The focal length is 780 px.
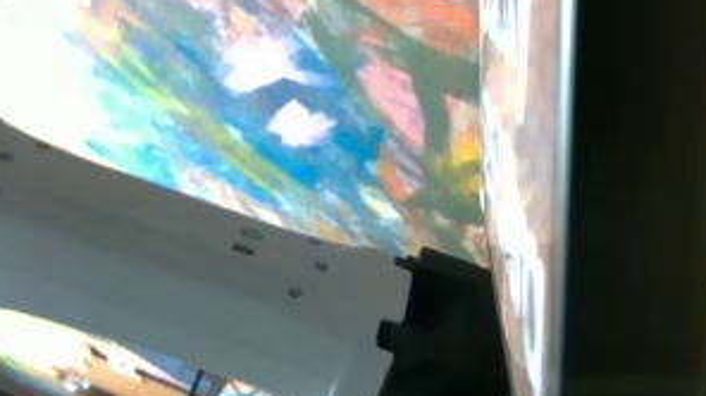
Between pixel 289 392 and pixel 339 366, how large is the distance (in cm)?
2.3

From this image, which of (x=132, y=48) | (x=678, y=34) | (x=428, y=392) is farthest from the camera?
(x=132, y=48)

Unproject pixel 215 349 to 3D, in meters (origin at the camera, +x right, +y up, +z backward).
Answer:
(-0.048, -0.056, -0.292)

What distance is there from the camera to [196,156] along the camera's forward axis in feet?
4.985

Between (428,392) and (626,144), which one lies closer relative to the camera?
(626,144)

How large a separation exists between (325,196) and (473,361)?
116.3 cm

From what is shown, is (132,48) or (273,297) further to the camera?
(132,48)

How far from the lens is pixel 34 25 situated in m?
1.387

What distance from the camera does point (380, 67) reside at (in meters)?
1.099

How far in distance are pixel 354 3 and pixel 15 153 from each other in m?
0.758

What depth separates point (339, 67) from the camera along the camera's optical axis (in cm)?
113.9

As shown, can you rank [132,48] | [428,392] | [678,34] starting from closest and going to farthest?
[678,34]
[428,392]
[132,48]

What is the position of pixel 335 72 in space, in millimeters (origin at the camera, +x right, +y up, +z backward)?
(-20, 177, -1152)

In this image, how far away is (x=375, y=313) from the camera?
291 millimetres

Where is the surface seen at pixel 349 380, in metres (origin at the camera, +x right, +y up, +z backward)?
(-0.001, -0.067, -0.286)

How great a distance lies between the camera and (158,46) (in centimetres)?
128.7

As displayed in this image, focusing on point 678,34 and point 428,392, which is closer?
point 678,34

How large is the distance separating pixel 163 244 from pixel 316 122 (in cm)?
98.6

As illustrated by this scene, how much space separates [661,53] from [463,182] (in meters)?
1.198

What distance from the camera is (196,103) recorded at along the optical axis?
137.4 centimetres

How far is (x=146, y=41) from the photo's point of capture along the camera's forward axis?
4.224ft

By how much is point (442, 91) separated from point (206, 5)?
1.145 ft

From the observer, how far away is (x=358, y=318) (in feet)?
0.947
